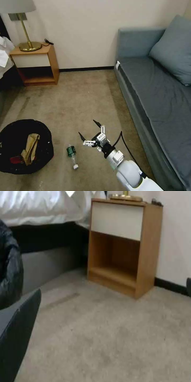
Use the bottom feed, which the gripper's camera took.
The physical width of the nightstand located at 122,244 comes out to 49.5cm.
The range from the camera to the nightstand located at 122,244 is 146.1cm.
